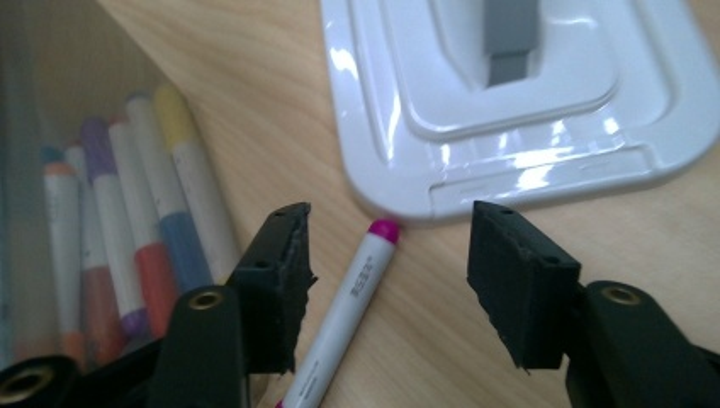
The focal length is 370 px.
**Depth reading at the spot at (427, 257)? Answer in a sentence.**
The estimated depth of the spot at (427, 257) from the camera is 17.2cm.

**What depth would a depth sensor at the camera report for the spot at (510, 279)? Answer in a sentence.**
The depth of the spot at (510, 279) is 7.9cm.

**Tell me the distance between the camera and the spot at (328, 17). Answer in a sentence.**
Looking through the camera, the spot at (328, 17) is about 21.3cm away.

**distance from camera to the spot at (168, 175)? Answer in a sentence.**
The spot at (168, 175) is at a depth of 19.5cm.

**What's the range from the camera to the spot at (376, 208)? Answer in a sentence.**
From the lens, the spot at (376, 208) is about 17.5cm away.

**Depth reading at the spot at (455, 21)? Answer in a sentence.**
The spot at (455, 21) is at a depth of 19.5cm.

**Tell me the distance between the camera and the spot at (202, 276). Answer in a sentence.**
From the viewpoint of this photo, the spot at (202, 276) is 17.3cm away.

